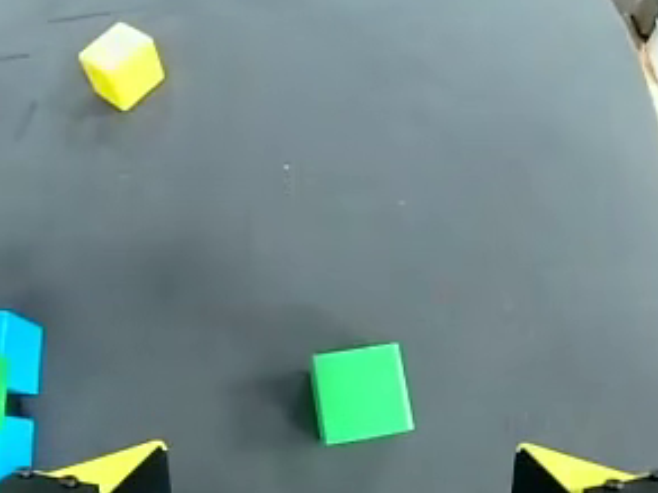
Q1. Which side of the yellow cube near (120, 59), left or right in the camera view, faces away from the green cube near (359, 390)? Answer in JSON.
A1. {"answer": "left"}

Q2. Which way would a fan aimed from the green cube near (359, 390) at the yellow cube near (120, 59) push the air, right or left as seen by the camera? Answer in JSON.
A2. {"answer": "left"}

Q3. If you read the image row by row starting at the bottom edge, which of the green cube near (359, 390) or the yellow cube near (120, 59) comes up first? Answer in JSON.
A3. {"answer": "the green cube"}

